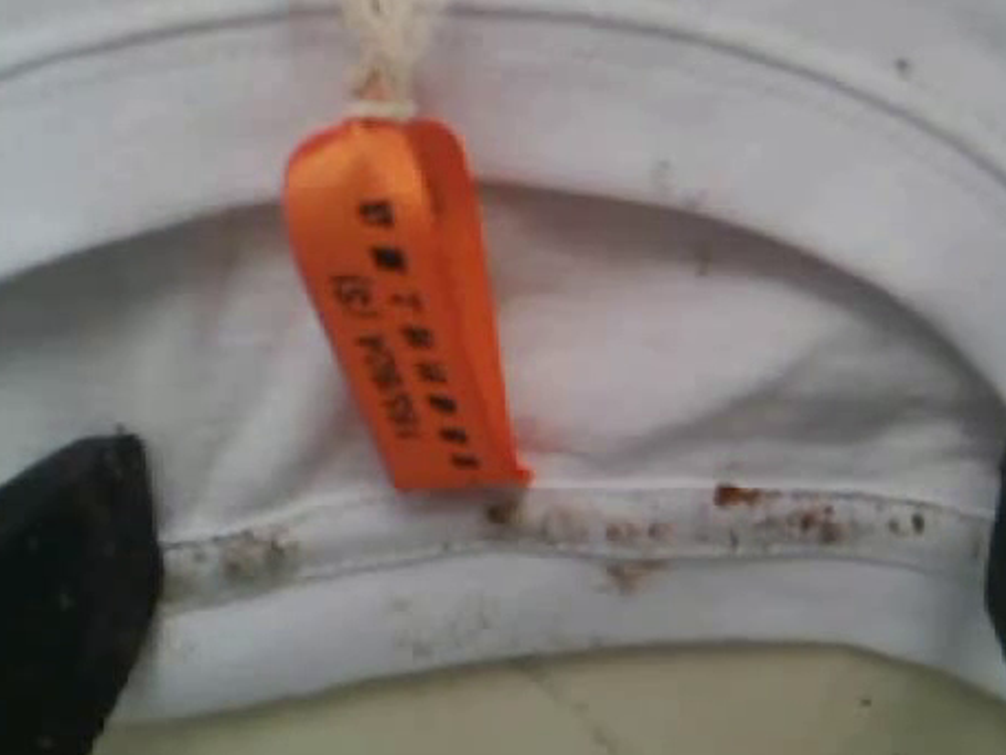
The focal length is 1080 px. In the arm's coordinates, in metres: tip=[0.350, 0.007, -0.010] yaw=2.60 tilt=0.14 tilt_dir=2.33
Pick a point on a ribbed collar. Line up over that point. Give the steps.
Ribbed collar: at (748, 168)
Going straight down, the gripper lands at: (567, 449)
Gap right in the picture ≈ 0.020 m
Gap up in the picture ≈ 0.035 m
Picture right, in the arm's axes = (cos(yaw), sin(yaw)) = (cos(2.60), sin(2.60)) = (-0.857, 0.516)
Picture up, in the arm's axes = (-sin(yaw), cos(yaw)) = (-0.516, -0.857)
Move = gap right × picture right + gap up × picture up = 0.020 × (-0.857, 0.516) + 0.035 × (-0.516, -0.857) = (-0.035, -0.020) m
Target = tip + move = (0.350, 0.007) + (-0.035, -0.020) = (0.315, -0.013) m
Length of the move = √((-0.035)² + (-0.020)²) = 0.040 m
Lined up already (within 0.02 m)? 0.040 ≥ 0.02, so no
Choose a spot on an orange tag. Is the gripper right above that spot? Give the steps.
Orange tag: at (409, 299)
Going straight down, the gripper lands at: (567, 449)
Gap right in the picture ≈ -0.018 m
Gap up in the picture ≈ 0.029 m
Picture right, in the arm's axes = (cos(yaw), sin(yaw)) = (cos(2.60), sin(2.60)) = (-0.857, 0.516)
Picture up, in the arm's axes = (-sin(yaw), cos(yaw)) = (-0.516, -0.857)
Move = gap right × picture right + gap up × picture up = -0.018 × (-0.857, 0.516) + 0.029 × (-0.516, -0.857) = (0.000, -0.034) m
Target = tip + move = (0.350, 0.007) + (0.000, -0.034) = (0.350, -0.027) m
Length of the move = √(0.000² + (-0.034)²) = 0.034 m
Lined up (within 0.02 m)? 0.034 ≥ 0.02, so no
